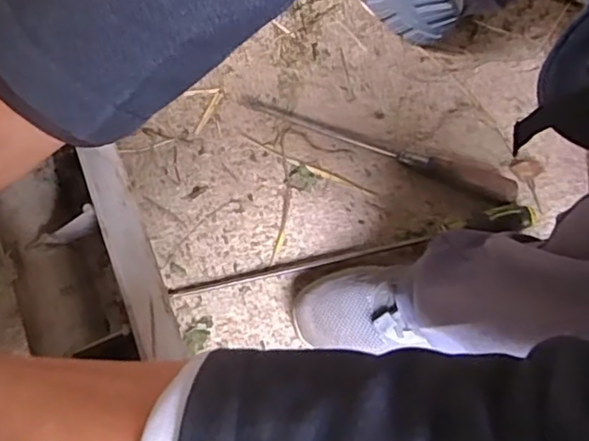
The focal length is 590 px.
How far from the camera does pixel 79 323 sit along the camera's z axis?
345 millimetres

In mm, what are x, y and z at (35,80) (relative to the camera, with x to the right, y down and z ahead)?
(-119, -64, 251)

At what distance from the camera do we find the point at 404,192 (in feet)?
2.211

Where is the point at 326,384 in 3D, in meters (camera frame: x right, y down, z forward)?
(0.011, 0.064, 0.241)

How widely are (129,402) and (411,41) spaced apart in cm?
60.0

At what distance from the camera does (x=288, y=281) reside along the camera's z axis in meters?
0.632

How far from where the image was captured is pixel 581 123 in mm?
449

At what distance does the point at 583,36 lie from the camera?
466 millimetres

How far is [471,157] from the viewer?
0.696 meters

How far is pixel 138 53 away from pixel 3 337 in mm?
440

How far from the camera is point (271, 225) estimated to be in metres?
0.646

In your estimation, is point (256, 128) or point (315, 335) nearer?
point (315, 335)

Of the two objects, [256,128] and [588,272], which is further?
[256,128]

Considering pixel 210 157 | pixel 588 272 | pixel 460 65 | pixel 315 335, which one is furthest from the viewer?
pixel 460 65

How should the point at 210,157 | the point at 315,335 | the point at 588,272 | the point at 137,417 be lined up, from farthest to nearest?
the point at 210,157 > the point at 315,335 > the point at 588,272 > the point at 137,417

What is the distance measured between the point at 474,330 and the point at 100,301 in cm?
24.4

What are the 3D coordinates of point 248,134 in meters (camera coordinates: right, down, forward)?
(-0.056, -0.099, 0.665)

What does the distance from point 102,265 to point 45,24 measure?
17.3 centimetres

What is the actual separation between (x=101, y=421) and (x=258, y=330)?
0.396 m

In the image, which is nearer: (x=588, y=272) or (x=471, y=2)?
(x=588, y=272)

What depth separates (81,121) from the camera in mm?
265

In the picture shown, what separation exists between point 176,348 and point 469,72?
0.539 metres

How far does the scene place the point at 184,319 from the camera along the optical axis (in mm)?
606
